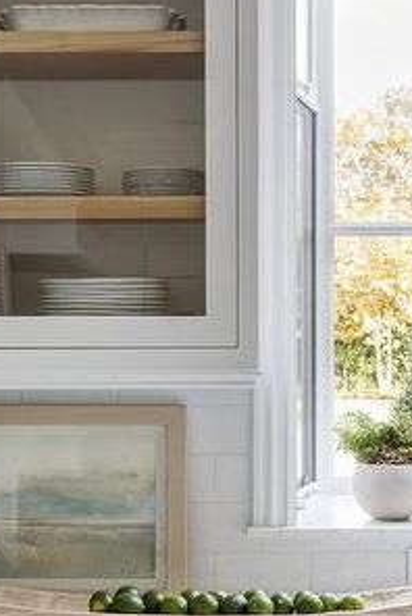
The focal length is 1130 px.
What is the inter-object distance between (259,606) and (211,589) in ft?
0.80

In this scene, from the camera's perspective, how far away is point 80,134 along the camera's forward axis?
72.3 inches

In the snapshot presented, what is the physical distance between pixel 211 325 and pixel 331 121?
837 millimetres

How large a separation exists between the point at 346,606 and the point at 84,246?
2.50ft

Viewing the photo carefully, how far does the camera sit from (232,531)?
218cm

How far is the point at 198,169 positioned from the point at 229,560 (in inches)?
31.2

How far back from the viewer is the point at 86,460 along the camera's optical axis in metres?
2.14

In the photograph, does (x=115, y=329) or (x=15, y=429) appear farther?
(x=15, y=429)

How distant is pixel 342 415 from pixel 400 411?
14 centimetres

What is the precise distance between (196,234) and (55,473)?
1.97ft

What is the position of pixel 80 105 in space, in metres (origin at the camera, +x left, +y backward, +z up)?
(0.20, -1.83, 0.33)

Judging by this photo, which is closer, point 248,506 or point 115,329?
point 115,329

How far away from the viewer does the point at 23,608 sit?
6.24 feet

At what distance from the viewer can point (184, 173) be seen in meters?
1.83

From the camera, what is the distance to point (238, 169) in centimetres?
181

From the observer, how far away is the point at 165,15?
183cm

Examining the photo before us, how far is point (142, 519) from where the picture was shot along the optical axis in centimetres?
214

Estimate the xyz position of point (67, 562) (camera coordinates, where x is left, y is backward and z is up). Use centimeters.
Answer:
(26, -212, -48)

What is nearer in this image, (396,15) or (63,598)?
(63,598)

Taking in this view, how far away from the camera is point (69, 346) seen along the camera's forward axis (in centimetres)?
181

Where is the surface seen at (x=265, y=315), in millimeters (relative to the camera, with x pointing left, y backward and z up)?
(-113, -2184, -14)
